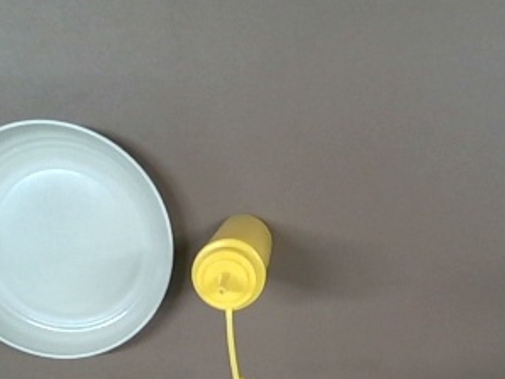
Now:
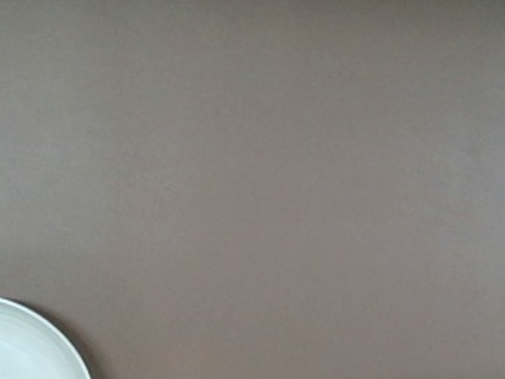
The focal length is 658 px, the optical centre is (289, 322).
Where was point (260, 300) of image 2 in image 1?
[330, 111]
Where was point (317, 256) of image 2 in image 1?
[390, 58]
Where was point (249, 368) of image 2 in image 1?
[322, 185]
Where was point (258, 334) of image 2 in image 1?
[329, 148]
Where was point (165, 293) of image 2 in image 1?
[231, 110]
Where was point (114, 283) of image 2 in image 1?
[178, 102]
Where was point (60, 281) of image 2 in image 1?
[124, 104]
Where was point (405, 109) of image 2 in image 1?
out of view
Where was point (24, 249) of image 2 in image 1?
[85, 72]
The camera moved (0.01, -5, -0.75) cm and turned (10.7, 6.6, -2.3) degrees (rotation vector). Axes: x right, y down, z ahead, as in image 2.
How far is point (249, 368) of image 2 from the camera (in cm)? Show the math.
Match in image 1: (322, 185)
Lens distortion: small
Without the rotation = (322, 185) rotated by (-10.7, -6.6, 2.3) degrees = (249, 310)
Disparity in y = 310 - 368 = -58 px
Pixels from centre = 310 - 322 = -12 px
Depth = (focal length * move down - pixels from centre * move ahead) / disparity = (658 * (-5) - (-12) * (-0.75)) / (-58) = (-3290 - 9) / (-58) = -3299 / (-58) = 56.9 cm
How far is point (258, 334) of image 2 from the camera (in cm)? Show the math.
Match in image 1: (329, 148)
Lens distortion: small
Without the rotation = (329, 148) rotated by (-10.7, -6.6, 2.3) degrees = (257, 275)
Disparity in y = 275 - 334 = -59 px
Pixels from centre = 275 - 322 = -47 px
Depth = (focal length * move down - pixels from centre * move ahead) / disparity = (658 * (-5) - (-47) * (-0.75)) / (-59) = (-3290 - 35.25) / (-59) = -3325.25 / (-59) = 56.4 cm
